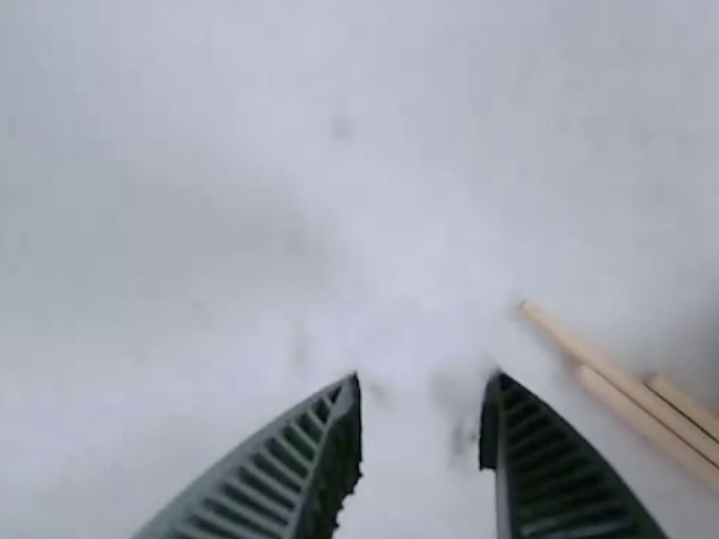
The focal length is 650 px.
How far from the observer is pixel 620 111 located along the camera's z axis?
197 mm

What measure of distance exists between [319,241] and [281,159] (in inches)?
1.05

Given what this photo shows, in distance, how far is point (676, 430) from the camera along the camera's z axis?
19.2 cm

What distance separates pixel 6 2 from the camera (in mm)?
197

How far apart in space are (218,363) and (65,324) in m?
0.04

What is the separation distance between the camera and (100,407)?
19.2cm

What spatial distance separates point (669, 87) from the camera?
7.78 inches

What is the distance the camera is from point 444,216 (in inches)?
7.66

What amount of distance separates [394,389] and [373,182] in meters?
0.06

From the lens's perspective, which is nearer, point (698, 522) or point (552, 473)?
point (552, 473)

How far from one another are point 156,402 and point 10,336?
45 mm

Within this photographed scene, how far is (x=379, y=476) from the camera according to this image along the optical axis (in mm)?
192

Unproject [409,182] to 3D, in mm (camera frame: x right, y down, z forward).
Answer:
(15, -26, 195)

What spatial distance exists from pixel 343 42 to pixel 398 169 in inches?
1.63

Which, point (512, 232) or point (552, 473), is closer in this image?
point (552, 473)

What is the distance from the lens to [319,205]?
195 millimetres

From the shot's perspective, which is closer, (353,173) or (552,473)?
(552,473)

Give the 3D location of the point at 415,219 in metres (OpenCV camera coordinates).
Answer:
(0.017, -0.015, 0.195)

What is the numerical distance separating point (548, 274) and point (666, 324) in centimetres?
4.0

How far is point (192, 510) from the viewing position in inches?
3.68

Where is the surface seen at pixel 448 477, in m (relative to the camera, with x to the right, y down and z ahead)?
(0.027, 0.062, 0.192)
